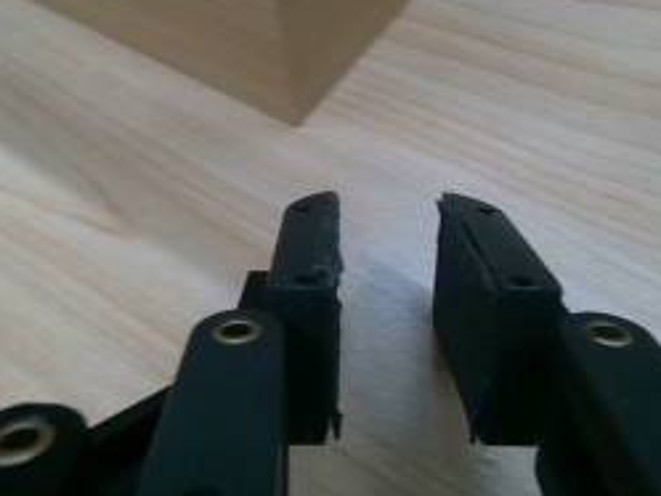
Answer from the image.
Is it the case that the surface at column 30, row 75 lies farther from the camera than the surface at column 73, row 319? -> yes
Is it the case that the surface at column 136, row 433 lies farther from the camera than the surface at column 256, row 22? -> no
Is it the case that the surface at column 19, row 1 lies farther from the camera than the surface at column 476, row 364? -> yes
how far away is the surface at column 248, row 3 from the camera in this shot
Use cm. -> The surface at column 248, row 3 appears at a camera distance of 11.2 centimeters.
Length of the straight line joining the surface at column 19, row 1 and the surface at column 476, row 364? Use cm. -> The real-world distance between the surface at column 19, row 1 and the surface at column 476, row 364 is approximately 16.9 centimeters.
